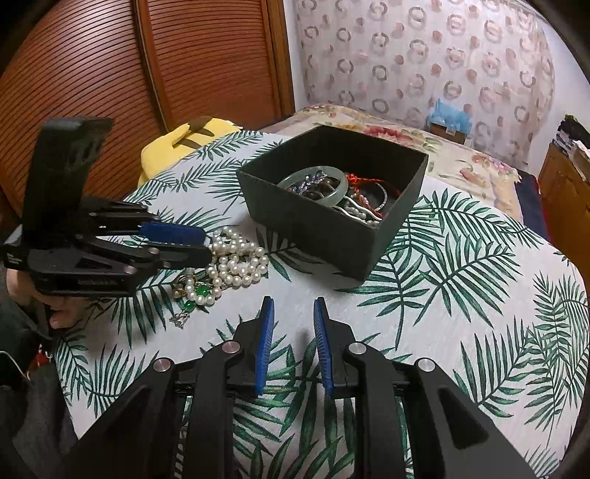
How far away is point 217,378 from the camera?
60 mm

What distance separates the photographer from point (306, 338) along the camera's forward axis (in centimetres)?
14.0

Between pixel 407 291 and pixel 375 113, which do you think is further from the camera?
pixel 375 113

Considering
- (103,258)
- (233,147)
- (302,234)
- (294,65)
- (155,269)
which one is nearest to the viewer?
(103,258)

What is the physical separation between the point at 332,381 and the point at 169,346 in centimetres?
13.4

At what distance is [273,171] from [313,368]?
0.18 meters

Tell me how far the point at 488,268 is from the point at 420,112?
193.6 cm

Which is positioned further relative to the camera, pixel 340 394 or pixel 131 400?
pixel 340 394

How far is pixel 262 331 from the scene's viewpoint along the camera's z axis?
3.54 inches

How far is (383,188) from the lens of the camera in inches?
8.26

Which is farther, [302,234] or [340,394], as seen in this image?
[302,234]

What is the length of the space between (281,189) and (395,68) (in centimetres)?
199.1

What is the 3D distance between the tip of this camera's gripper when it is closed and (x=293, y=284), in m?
0.04

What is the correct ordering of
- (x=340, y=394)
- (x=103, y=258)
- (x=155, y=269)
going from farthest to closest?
(x=155, y=269)
(x=103, y=258)
(x=340, y=394)

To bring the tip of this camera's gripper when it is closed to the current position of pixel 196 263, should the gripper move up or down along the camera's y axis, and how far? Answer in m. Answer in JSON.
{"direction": "up", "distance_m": 0.025}

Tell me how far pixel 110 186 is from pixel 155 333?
81.0cm

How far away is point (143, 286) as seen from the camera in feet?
0.59

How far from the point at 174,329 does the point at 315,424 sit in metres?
0.12

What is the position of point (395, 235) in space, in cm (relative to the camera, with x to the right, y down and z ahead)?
(8.7, -1.2, 18.1)

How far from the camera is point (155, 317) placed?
0.16 metres

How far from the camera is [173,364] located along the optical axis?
0.06 meters

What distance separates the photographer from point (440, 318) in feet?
0.44

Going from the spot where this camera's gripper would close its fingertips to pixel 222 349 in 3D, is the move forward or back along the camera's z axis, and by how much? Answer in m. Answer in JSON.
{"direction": "back", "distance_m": 0.055}

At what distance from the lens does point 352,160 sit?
0.23 meters

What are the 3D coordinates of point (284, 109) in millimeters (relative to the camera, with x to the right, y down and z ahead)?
(-58, -897, 1270)

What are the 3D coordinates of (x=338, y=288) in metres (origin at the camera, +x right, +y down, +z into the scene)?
(0.033, 0.029, 0.163)

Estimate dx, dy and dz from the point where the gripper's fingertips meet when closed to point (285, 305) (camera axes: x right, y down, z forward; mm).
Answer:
(-7, 4, 29)
